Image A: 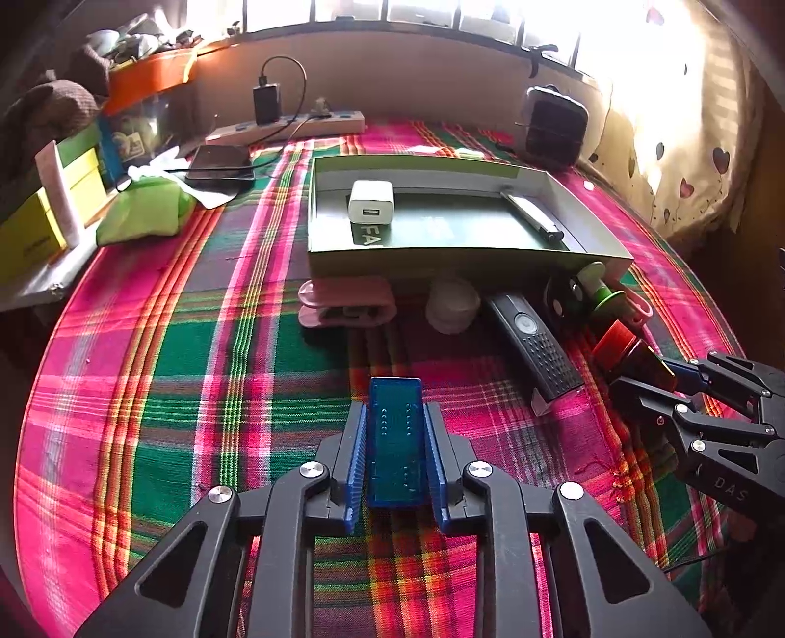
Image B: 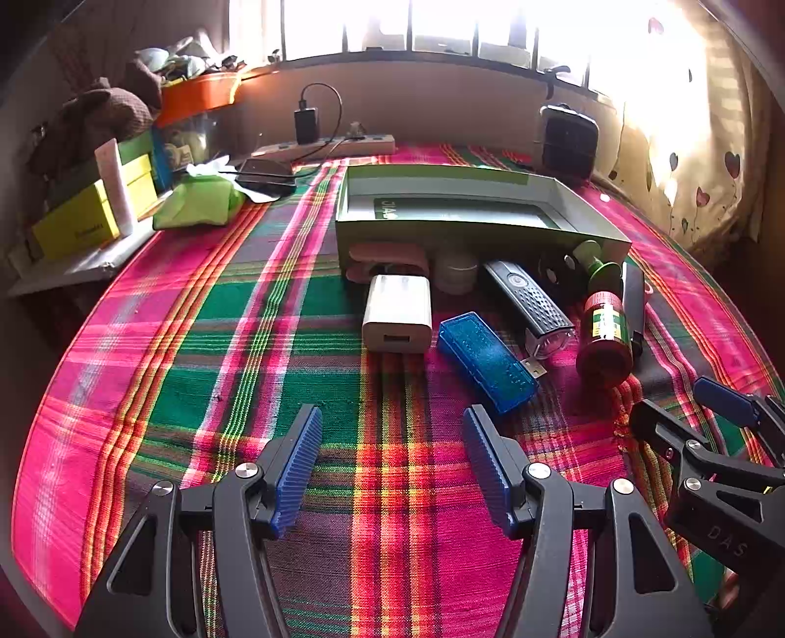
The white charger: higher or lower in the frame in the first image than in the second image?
higher
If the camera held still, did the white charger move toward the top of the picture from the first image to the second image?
no
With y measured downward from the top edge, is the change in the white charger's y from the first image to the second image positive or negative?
positive
